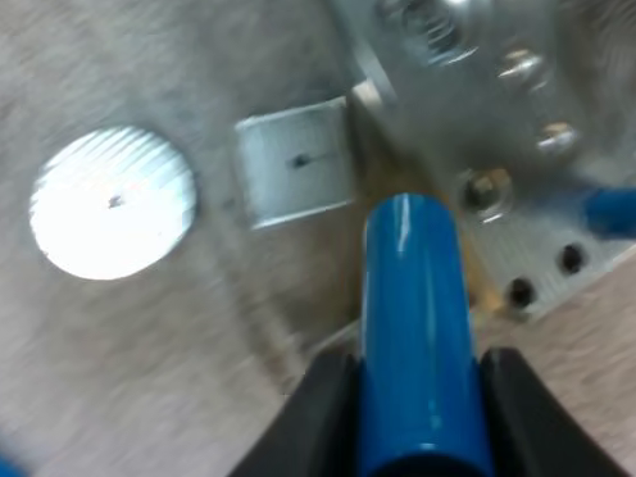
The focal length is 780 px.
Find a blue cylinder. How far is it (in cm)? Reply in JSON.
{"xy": [422, 407], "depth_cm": 9.0}
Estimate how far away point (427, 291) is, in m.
0.11
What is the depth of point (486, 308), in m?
0.28
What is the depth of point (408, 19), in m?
0.27
